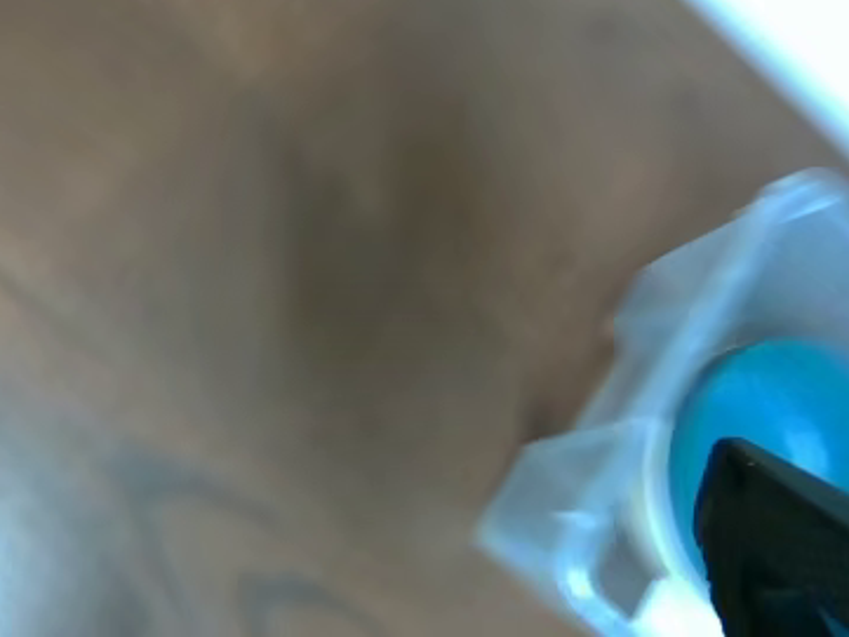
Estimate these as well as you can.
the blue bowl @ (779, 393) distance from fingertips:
44.2 centimetres
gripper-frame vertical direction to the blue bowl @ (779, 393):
down
